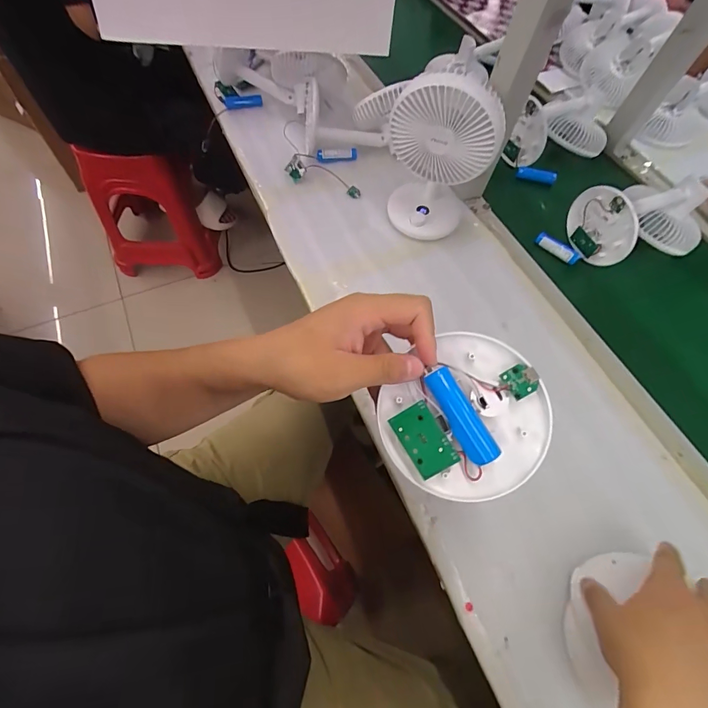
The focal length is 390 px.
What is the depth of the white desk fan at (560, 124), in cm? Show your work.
Edge pixels: (501, 154), (606, 142)
True size ≈ 18.1 cm
Apparent size = √((606 − 501)² + (154 − 142)²) = 106 px
Distance = focal length × true size / apparent size = 390 × 18.1 / 106 = 66.6 cm
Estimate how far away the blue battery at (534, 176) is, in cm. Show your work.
Edge pixels: (516, 171), (556, 180)
True size ≈ 7.2 cm
Apparent size = √((556 − 516)² + (180 − 171)²) = 41 px
Distance = focal length × true size / apparent size = 390 × 7.2 / 41 = 68.5 cm
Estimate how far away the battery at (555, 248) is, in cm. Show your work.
Edge pixels: (537, 236), (578, 261)
True size ≈ 7.5 cm
Apparent size = √((578 − 537)² + (261 − 236)²) = 48 px
Distance = focal length × true size / apparent size = 390 × 7.5 / 48 = 60.9 cm
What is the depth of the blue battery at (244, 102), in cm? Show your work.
Edge pixels: (223, 104), (262, 100)
True size ≈ 7.8 cm
Apparent size = √((262 − 223)² + (104 − 100)²) = 39 px
Distance = focal length × true size / apparent size = 390 × 7.8 / 39 = 78.0 cm
